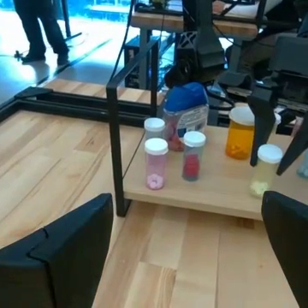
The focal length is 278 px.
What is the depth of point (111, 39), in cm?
398.3
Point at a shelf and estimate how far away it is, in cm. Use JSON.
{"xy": [210, 194], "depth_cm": 34.4}
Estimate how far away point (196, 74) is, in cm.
45.2
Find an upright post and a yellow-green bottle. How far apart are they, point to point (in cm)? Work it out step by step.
Upright post: at (114, 128), depth ≈ 29.2 cm
Yellow-green bottle: at (262, 181), depth ≈ 33.0 cm
Offset in the image plane ≈ 17.9 cm
Depth offset = 33.0 - 29.2 = 3.8 cm
Straight-line distance = √(offset in the image plane² + depth offset²) = √(17.9² + 3.8²) = 18.3 cm
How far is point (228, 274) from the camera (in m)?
0.305
